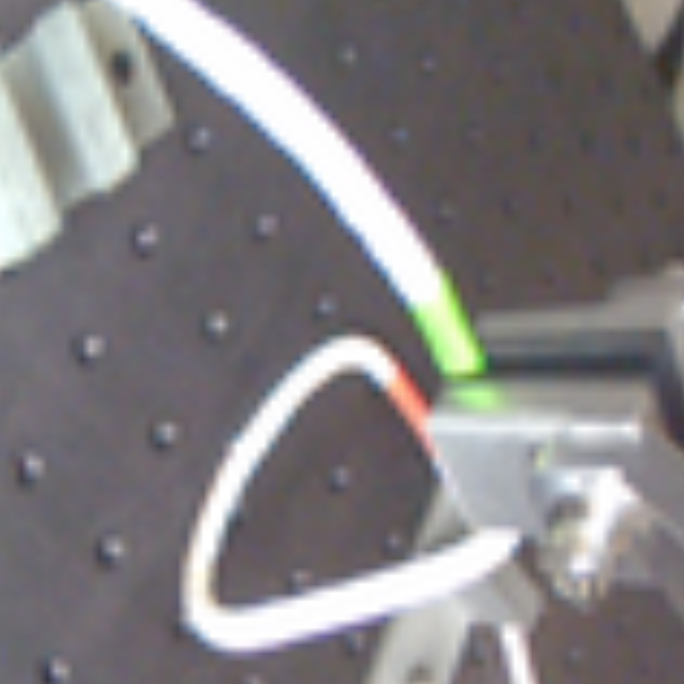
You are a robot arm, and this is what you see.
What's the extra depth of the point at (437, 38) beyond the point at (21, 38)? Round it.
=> 4 inches more distance.
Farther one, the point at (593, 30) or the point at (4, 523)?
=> The point at (593, 30), I'd say.
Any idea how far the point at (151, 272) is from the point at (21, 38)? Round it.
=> About 2 inches, straight-line.
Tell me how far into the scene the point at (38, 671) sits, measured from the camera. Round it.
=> About 7 inches.
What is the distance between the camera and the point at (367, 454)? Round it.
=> It's 10 inches away.
